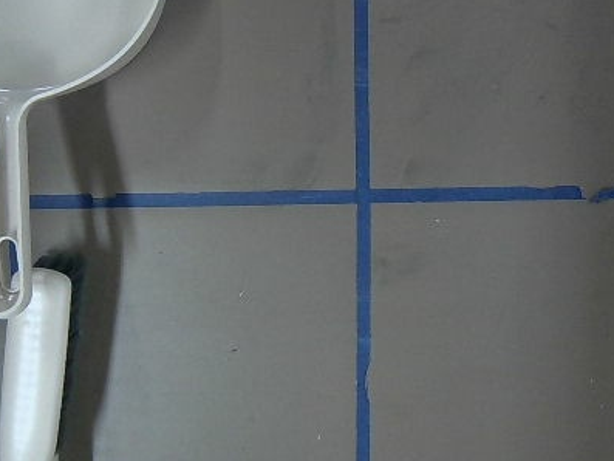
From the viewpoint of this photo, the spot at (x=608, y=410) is 51.8 centimeters away.
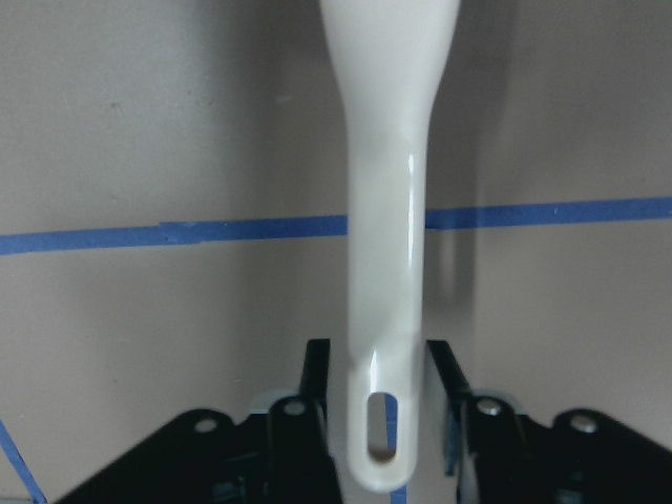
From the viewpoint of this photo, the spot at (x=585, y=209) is 20.8 centimeters away.
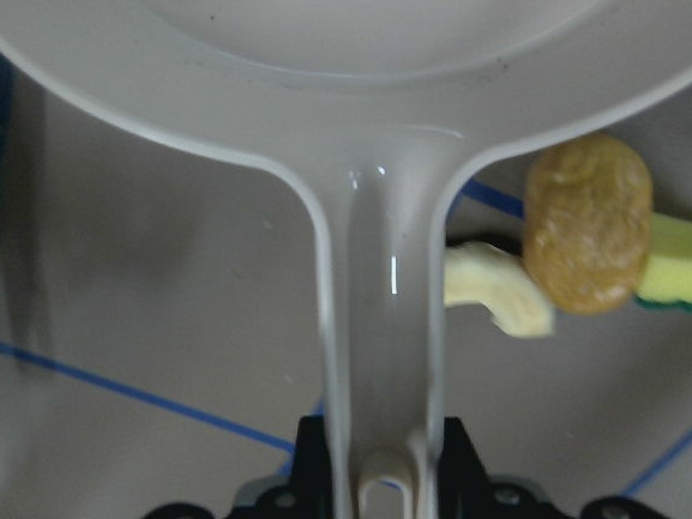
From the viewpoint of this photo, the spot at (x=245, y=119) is 13.9 centimeters away.
